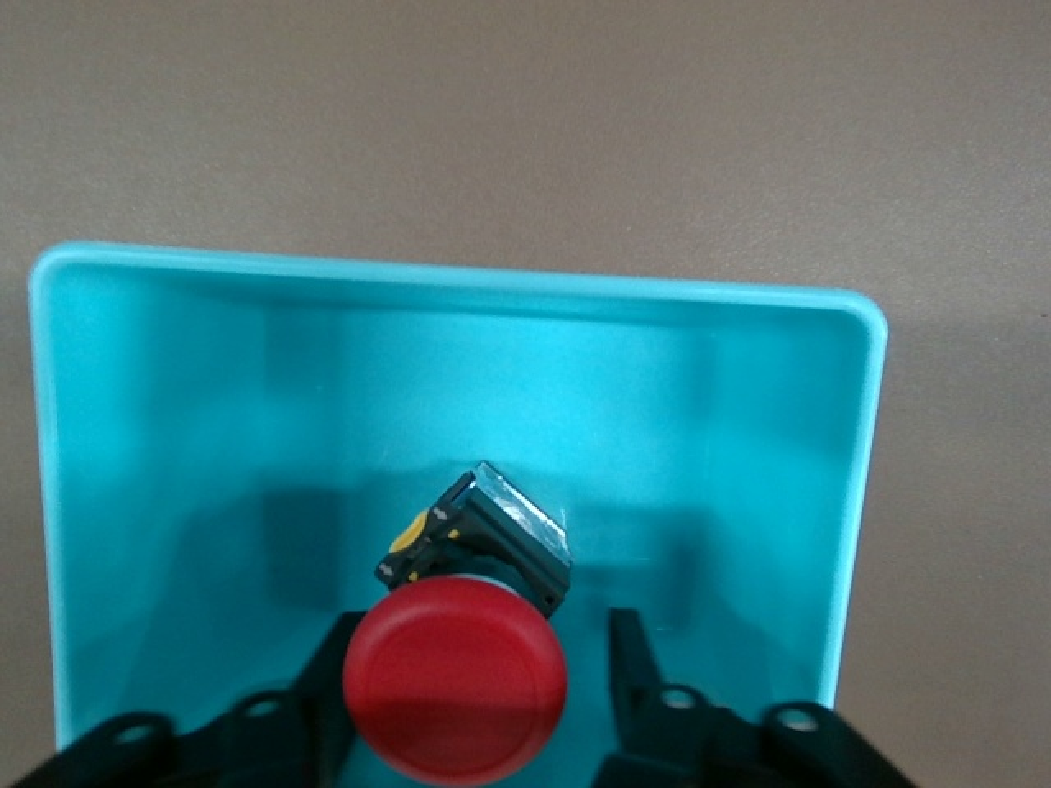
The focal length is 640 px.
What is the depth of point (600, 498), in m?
0.182
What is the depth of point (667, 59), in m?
0.165
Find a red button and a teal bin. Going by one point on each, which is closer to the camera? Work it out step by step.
Red button: at (454, 668), depth ≈ 10.5 cm
Teal bin: at (253, 414), depth ≈ 17.5 cm
Compare the depths: 10.5 < 17.5
Closer: red button
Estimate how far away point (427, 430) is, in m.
0.179
